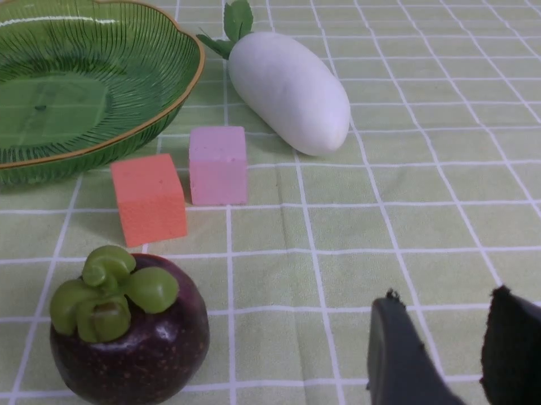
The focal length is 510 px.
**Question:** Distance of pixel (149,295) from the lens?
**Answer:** about 19.1 cm

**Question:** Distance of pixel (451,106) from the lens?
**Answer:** about 40.7 cm

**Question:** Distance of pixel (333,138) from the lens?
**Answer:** about 32.7 cm

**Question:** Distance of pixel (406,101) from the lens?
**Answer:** about 41.1 cm

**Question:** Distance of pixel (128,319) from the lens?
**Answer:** about 18.8 cm

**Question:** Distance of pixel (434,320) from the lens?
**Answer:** about 26.0 cm

